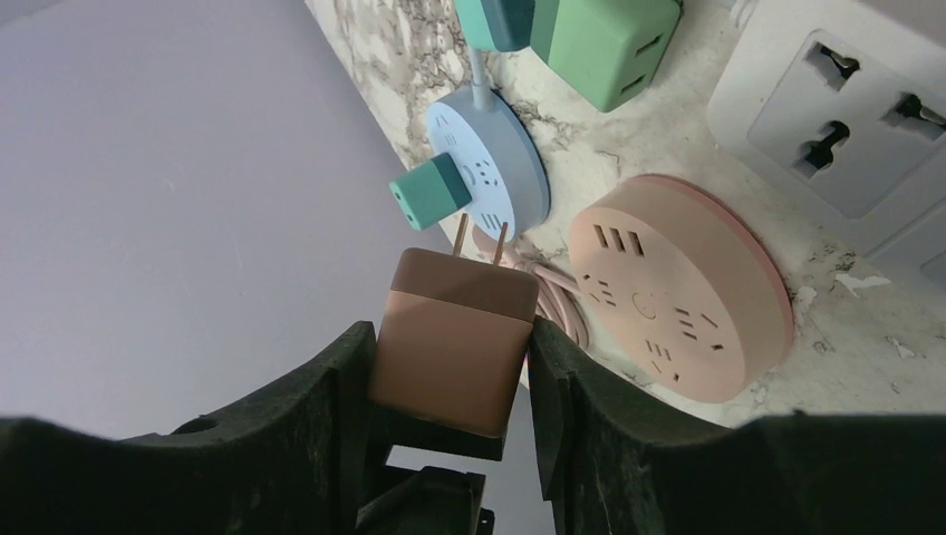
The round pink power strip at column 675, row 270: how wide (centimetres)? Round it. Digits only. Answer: 10
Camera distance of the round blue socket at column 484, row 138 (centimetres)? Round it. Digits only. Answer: 28
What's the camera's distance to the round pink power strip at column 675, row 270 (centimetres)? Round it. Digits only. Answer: 19
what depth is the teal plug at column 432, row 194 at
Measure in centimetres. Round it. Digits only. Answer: 34
